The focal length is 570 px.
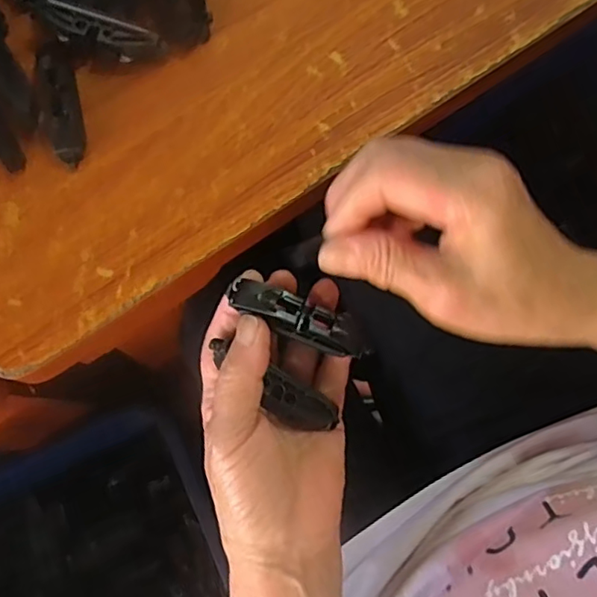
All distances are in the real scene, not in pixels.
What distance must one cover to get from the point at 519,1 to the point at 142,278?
0.297 metres

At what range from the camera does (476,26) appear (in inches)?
14.62

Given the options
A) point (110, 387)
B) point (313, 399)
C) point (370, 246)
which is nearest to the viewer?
point (370, 246)

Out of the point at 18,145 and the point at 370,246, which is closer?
the point at 370,246

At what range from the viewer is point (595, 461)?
1.148 feet

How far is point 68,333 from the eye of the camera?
320 mm

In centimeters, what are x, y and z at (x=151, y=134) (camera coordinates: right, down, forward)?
(-9.0, -10.0, 35.5)

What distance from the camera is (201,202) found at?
1.128ft

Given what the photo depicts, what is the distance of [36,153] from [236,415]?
0.678 ft

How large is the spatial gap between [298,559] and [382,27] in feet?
1.057

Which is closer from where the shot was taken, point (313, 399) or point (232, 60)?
point (313, 399)

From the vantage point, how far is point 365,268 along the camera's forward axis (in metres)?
0.263

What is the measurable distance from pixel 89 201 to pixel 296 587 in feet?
0.803

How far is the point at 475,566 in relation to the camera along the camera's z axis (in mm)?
273

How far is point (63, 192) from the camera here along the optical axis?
34.5cm

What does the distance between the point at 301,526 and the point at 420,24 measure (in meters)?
0.313

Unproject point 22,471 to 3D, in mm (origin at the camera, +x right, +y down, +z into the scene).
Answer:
(-320, 201, 657)

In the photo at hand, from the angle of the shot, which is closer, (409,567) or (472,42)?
(409,567)

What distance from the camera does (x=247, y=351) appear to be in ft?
0.919

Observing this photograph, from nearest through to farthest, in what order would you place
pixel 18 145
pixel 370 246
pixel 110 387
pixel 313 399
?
pixel 370 246 → pixel 313 399 → pixel 18 145 → pixel 110 387

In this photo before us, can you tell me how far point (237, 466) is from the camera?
0.274 meters

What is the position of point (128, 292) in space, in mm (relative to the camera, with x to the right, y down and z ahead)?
(-97, -3, 329)

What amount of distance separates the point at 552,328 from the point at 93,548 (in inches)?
24.56
